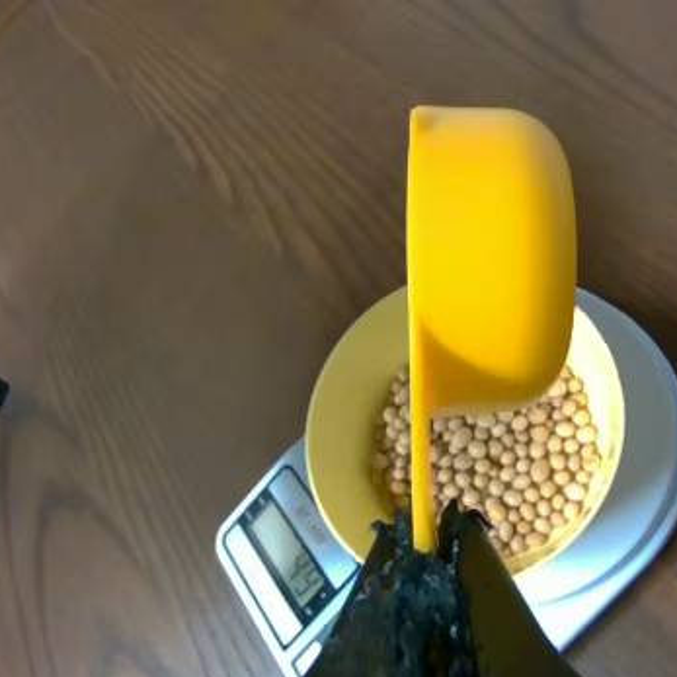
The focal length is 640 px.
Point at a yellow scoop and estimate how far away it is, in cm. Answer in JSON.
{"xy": [492, 237], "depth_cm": 9.8}
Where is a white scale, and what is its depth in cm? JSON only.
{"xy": [289, 566], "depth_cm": 30.1}
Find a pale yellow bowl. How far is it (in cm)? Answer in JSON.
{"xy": [367, 358], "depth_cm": 26.6}
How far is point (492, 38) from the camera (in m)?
0.413
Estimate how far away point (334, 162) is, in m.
0.421
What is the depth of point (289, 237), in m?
0.410
